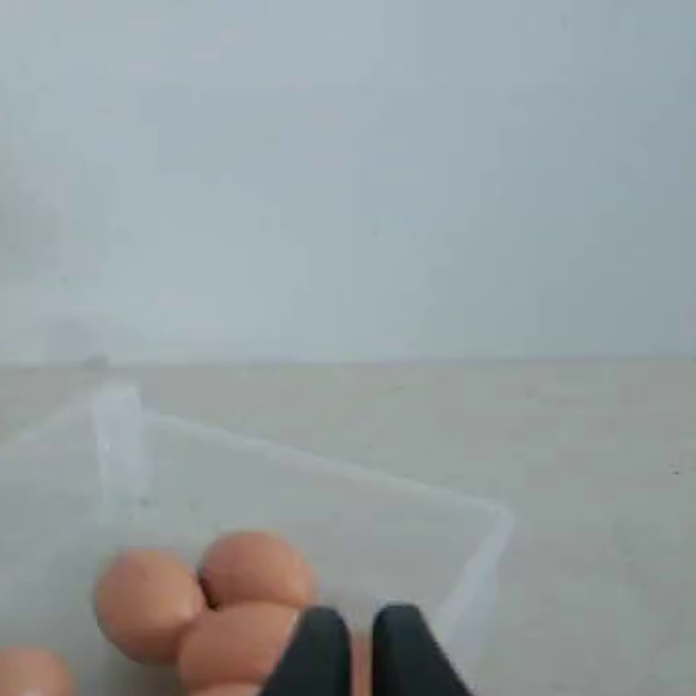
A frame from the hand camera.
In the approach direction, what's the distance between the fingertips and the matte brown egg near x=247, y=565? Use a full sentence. Looking down the gripper's axis, the fingertips are behind the matte brown egg near x=247, y=565 by 25.1 cm.
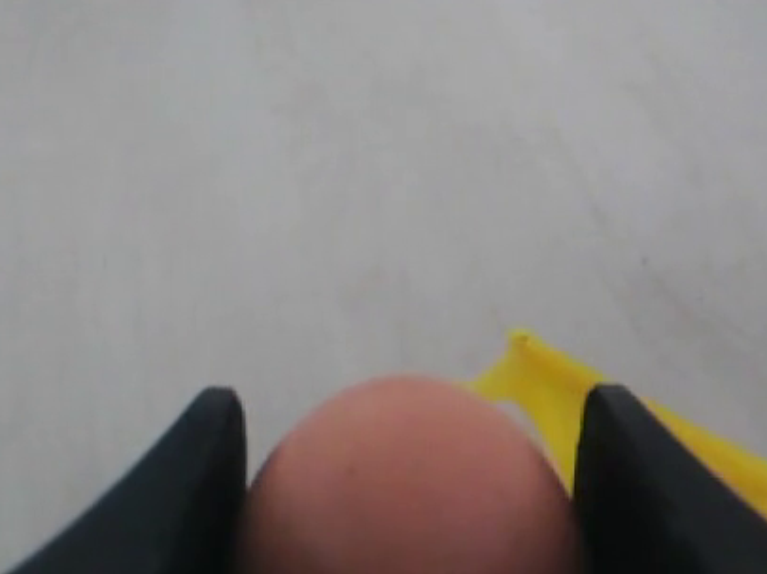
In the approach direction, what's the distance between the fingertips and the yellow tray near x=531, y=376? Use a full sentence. Looking down the gripper's axis, the fingertips are behind the yellow tray near x=531, y=376 by 6.8 cm.
